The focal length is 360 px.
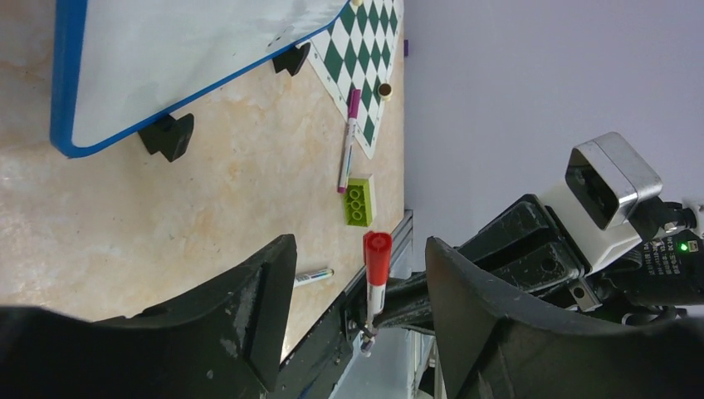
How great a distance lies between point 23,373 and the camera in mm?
37

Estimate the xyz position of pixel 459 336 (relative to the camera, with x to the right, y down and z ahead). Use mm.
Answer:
(28, 37, 98)

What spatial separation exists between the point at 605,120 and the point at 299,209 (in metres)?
0.61

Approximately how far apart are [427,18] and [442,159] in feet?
0.95

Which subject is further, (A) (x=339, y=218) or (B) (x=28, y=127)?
(A) (x=339, y=218)

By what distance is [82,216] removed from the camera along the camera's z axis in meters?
0.18

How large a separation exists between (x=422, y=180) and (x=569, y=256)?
616 mm

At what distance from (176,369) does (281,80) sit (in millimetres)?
309

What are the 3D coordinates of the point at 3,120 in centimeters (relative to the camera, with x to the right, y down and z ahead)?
(-15.0, -3.3, 15.0)

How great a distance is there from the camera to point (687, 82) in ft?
1.95

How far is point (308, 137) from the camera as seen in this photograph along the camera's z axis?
0.39 metres

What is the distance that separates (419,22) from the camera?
72.6 cm

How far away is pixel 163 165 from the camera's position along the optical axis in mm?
224

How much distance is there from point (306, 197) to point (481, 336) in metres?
0.33

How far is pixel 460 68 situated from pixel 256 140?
21.78 inches

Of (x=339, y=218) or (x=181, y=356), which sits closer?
(x=181, y=356)

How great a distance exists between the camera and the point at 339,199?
47.7 centimetres

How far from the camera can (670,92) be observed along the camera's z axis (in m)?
0.61

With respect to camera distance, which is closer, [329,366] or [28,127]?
[28,127]

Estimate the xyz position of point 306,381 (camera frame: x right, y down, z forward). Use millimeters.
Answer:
(-60, 212, 417)

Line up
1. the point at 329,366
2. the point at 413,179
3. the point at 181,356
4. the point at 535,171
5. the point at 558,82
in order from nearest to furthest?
1. the point at 181,356
2. the point at 329,366
3. the point at 558,82
4. the point at 535,171
5. the point at 413,179

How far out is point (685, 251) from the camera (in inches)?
8.77

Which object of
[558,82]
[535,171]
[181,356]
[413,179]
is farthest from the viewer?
[413,179]
